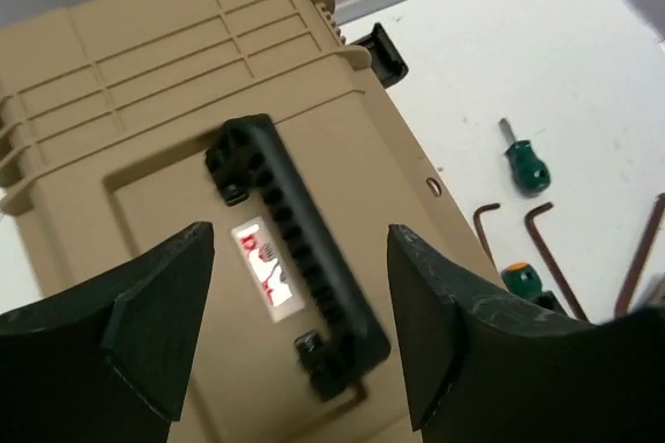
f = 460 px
Relative to where the hand is now, is the tan case near <104, 96> left or right?
Left
Is the green-handled screwdriver near <532, 178> less than 37 inches from where the fingers end? Yes or no?
Yes
tcp to the tan case near <104, 96> along the approach axis, how far
No need to be exact.
5 inches
